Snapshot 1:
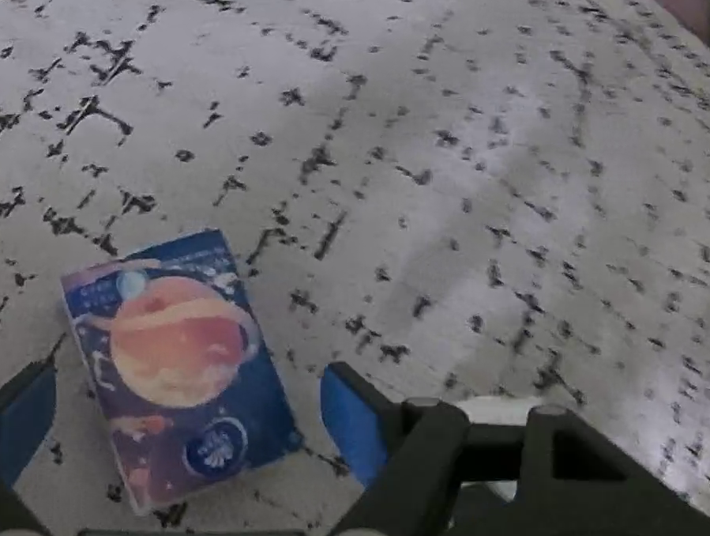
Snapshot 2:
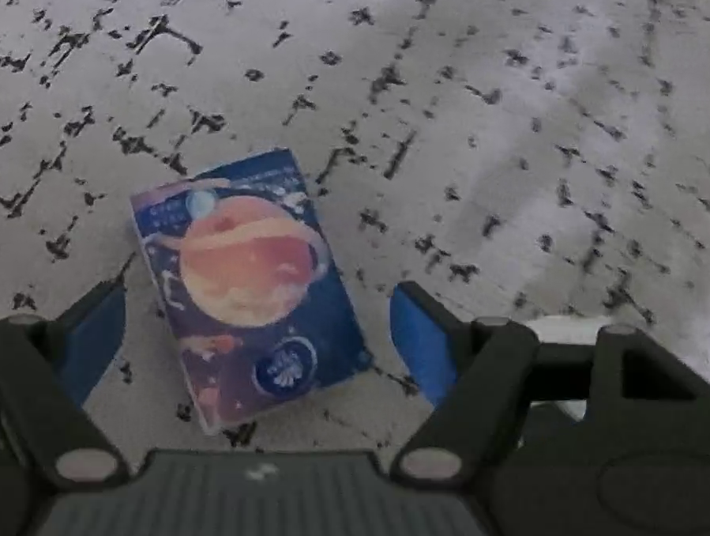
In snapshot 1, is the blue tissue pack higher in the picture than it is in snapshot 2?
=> no
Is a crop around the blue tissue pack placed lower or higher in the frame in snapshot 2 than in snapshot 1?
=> higher
